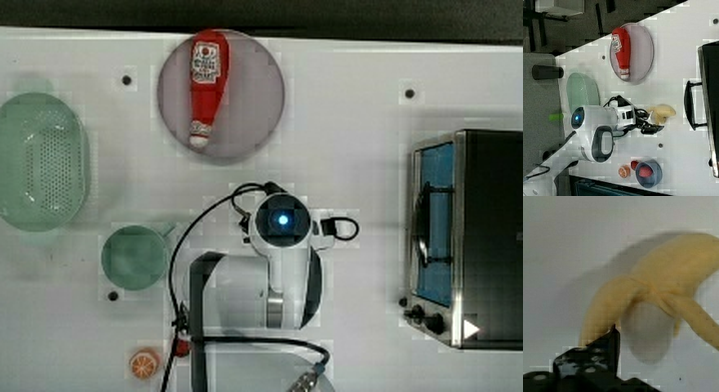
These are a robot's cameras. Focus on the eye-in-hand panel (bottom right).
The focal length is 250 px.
[request] Where along the depth axis is the spot at column 560, row 372, counting from the camera, in millimeters?
[reply] From where the picture was taken, the spot at column 560, row 372 is about 106 millimeters away.
[request] What's the range from the camera to the spot at column 585, row 367, in millimeters?
[reply] The spot at column 585, row 367 has a depth from the camera of 103 millimeters.
[request] The spot at column 591, row 374 is how far from the camera, in millimeters?
[reply] From the lens, the spot at column 591, row 374 is about 97 millimeters away.
[request] Estimate the real-world distance between the spot at column 641, row 383 and the spot at column 591, row 374. (Unit: millimeters)
[reply] A string stretched from the spot at column 641, row 383 to the spot at column 591, row 374 would measure 23 millimeters.
[request] Camera-wise, the spot at column 641, row 383 or the spot at column 592, row 364, which is closer?
[reply] Of the two, the spot at column 641, row 383 and the spot at column 592, row 364, the one nearest the camera is the spot at column 641, row 383.
[request] If I'm looking through this camera, how far away is the spot at column 582, row 372, in millimeters?
[reply] Along the camera's viewing axis, the spot at column 582, row 372 is 100 millimeters out.
[request] Between the spot at column 582, row 372 and the spot at column 560, row 372, what's the distance, in millimeters?
[reply] The real-world distance between the spot at column 582, row 372 and the spot at column 560, row 372 is approximately 12 millimeters.
[request] Say how far the spot at column 585, row 367 is from the spot at column 592, row 364. (Unit: millimeters)
[reply] A straight line from the spot at column 585, row 367 to the spot at column 592, row 364 would be 4 millimeters long.
